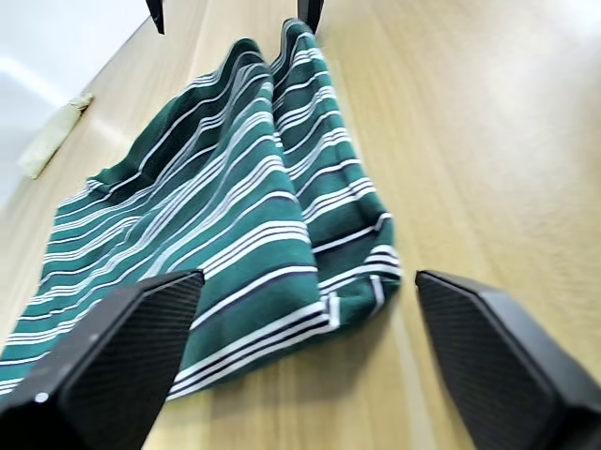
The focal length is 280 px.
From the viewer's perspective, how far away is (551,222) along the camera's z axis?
0.09m

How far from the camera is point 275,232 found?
0.368ft

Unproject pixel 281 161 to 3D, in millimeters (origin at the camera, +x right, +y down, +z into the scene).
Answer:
(-11, -39, 132)

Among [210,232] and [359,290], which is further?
[210,232]

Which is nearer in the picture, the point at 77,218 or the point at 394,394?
the point at 394,394

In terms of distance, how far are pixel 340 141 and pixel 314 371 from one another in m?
0.10

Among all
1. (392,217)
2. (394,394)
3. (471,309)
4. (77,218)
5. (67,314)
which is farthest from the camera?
(77,218)

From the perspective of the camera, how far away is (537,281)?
0.08 meters

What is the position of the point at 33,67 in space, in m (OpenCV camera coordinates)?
(-0.691, -0.452, 0.704)

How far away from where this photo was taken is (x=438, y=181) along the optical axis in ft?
0.37

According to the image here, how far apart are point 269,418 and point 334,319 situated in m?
0.05

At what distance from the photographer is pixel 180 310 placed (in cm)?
8.3

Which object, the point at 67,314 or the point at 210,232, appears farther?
the point at 67,314

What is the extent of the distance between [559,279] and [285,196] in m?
0.10

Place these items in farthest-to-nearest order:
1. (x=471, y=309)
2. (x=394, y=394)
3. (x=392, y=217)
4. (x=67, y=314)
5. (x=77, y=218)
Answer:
1. (x=77, y=218)
2. (x=67, y=314)
3. (x=392, y=217)
4. (x=394, y=394)
5. (x=471, y=309)

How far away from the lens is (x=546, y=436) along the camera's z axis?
4.6 cm

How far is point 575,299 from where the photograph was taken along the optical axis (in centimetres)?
7.7

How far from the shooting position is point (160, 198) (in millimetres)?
226

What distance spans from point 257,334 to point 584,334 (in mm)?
90

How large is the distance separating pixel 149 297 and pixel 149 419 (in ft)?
0.10

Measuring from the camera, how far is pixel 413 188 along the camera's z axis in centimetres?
11.7

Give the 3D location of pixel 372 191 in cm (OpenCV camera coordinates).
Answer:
(2.7, -2.2, 11.6)

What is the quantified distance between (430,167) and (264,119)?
0.09 m
